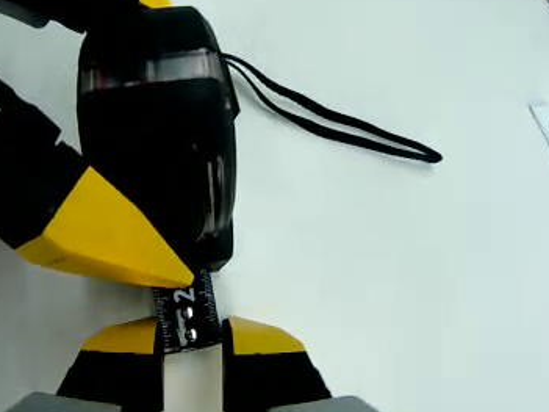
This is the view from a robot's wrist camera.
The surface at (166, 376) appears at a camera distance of 0.12 metres.
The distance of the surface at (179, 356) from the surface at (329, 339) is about 0.06 metres.
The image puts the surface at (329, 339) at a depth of 0.14 metres.
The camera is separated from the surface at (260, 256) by 0.15 metres.
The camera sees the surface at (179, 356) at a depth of 0.12 metres.
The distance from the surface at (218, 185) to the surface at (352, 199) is 0.09 metres.
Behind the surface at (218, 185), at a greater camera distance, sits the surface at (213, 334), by 0.02 metres.
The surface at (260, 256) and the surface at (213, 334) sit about 0.04 metres from each other.
